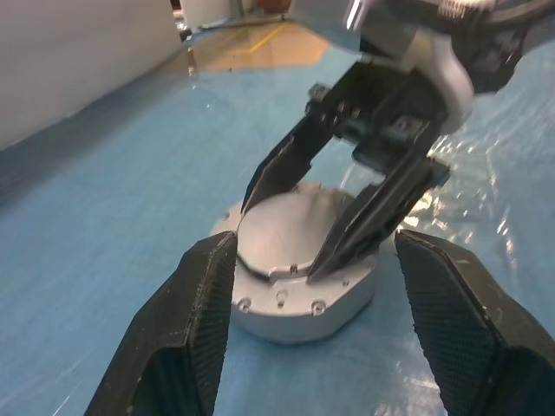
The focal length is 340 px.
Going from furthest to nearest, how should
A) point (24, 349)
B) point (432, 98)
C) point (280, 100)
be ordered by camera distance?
1. point (280, 100)
2. point (24, 349)
3. point (432, 98)

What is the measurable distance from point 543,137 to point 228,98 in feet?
1.24

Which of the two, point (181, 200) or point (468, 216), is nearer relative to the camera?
point (468, 216)

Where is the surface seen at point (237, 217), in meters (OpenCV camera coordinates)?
(-0.024, 0.004, 0.202)

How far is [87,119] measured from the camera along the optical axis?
553 mm

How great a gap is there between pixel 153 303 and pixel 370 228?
0.338ft

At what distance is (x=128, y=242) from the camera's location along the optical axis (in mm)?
274

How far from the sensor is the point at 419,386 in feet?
0.49

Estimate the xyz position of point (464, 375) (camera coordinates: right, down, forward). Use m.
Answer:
(0.038, 0.034, 0.069)

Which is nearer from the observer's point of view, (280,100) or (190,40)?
(280,100)

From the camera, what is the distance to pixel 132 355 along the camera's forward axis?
61mm

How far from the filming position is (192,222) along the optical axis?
0.28 meters

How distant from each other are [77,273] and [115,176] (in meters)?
0.15

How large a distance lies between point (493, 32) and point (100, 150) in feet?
1.45

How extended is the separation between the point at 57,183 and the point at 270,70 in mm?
361

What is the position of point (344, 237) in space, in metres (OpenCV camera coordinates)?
(0.029, 0.012, 0.149)

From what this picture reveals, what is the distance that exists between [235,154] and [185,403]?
30.5 cm

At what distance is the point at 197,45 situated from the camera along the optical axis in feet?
2.81

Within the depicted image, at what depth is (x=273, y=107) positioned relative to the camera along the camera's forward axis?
1.424ft

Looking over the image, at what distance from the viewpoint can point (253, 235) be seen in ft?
0.60

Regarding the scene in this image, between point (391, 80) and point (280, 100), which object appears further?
point (280, 100)

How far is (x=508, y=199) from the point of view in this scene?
0.22 metres

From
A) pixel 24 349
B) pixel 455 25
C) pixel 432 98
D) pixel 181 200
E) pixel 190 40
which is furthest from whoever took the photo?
pixel 190 40
